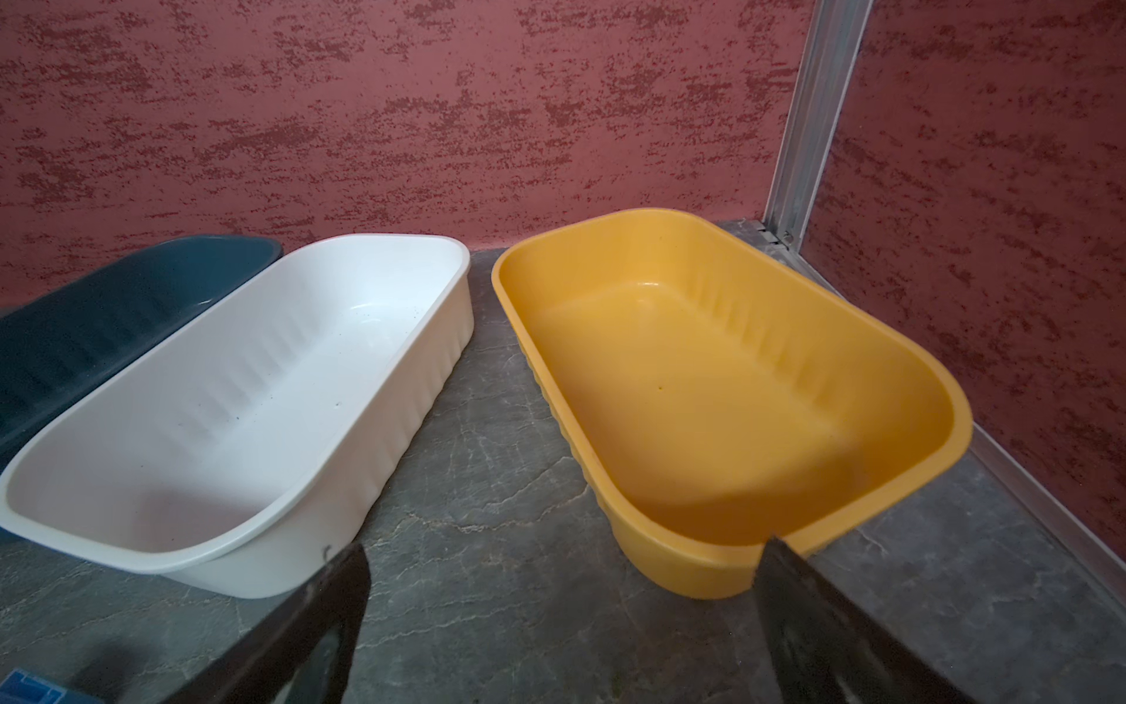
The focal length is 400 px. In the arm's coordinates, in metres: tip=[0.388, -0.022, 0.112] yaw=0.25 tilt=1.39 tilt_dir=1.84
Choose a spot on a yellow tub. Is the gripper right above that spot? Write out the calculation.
Yellow tub: at (752, 414)
Going straight down, the gripper lands at: (581, 697)
Offset right in the picture ≈ 0.112 m
Offset up in the picture ≈ 0.119 m
Picture right, in the arm's axes = (cos(yaw), sin(yaw)) = (cos(0.25), sin(0.25)) = (0.969, 0.247)
Picture up, in the arm's axes = (-sin(yaw), cos(yaw)) = (-0.247, 0.969)
Move = offset right × picture right + offset up × picture up = 0.112 × (0.969, 0.247) + 0.119 × (-0.247, 0.969) = (0.079, 0.143) m
Target = tip + move = (0.388, -0.022) + (0.079, 0.143) = (0.467, 0.121) m
Length of the move = √(0.079² + 0.143²) = 0.163 m
Lined up (within 0.02 m)? 0.163 ≥ 0.02, so no
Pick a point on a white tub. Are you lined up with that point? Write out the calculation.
White tub: at (209, 475)
Going straight down, the gripper lands at: (581, 697)
Offset right in the picture ≈ -0.224 m
Offset up in the picture ≈ 0.107 m
Picture right, in the arm's axes = (cos(yaw), sin(yaw)) = (cos(0.25), sin(0.25)) = (0.969, 0.247)
Picture up, in the arm's axes = (-sin(yaw), cos(yaw)) = (-0.247, 0.969)
Move = offset right × picture right + offset up × picture up = -0.224 × (0.969, 0.247) + 0.107 × (-0.247, 0.969) = (-0.243, 0.048) m
Target = tip + move = (0.388, -0.022) + (-0.243, 0.048) = (0.145, 0.026) m
Length of the move = √((-0.243)² + 0.048²) = 0.248 m
Lined up (within 0.02 m)? 0.248 ≥ 0.02, so no
